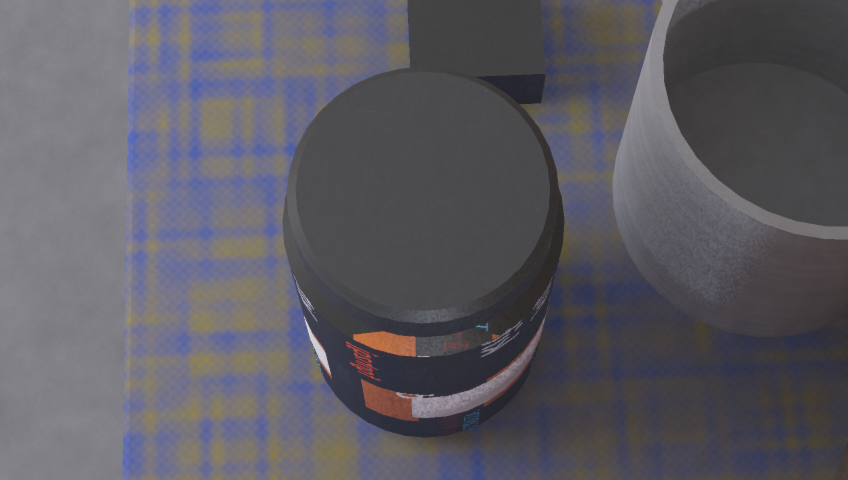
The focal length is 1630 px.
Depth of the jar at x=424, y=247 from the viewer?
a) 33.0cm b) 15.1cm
a
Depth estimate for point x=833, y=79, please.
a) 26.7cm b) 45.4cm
b
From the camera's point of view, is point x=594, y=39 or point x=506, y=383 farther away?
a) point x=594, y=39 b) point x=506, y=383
a
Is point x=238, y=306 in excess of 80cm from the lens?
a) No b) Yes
a
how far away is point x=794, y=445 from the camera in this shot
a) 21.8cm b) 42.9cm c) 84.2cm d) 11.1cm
b
